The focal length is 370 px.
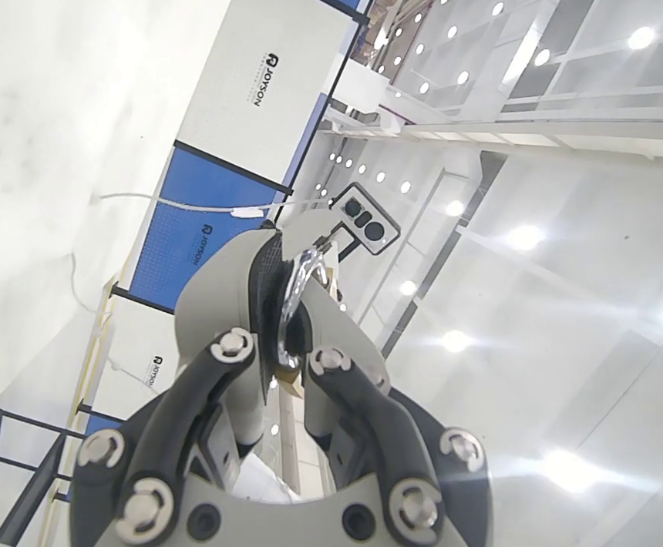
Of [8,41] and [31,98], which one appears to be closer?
[8,41]

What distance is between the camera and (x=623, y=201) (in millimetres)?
3438

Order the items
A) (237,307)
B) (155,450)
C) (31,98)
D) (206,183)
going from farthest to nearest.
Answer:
(206,183) → (31,98) → (237,307) → (155,450)

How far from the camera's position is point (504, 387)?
3.990 meters

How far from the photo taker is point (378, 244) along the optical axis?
330mm

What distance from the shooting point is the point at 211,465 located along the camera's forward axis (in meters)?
0.081

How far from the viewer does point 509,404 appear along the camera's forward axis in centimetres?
391.2

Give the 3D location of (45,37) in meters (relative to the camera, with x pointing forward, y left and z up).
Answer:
(0.169, 0.149, 0.125)

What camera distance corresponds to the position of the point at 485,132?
14.259 ft

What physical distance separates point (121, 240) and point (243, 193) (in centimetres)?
282.6

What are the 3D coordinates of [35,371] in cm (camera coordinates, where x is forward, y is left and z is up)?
(267.8, 238.6, -80.3)

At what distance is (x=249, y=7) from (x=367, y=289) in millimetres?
4448

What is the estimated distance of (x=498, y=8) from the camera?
15.896 feet

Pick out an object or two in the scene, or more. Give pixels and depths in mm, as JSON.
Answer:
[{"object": "silver shackle", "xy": [302, 279], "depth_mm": 124}]

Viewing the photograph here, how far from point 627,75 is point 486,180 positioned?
67.29 inches

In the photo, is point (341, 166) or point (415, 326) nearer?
point (415, 326)

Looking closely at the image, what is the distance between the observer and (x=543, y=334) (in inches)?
149.09

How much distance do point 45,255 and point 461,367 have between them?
469.6cm
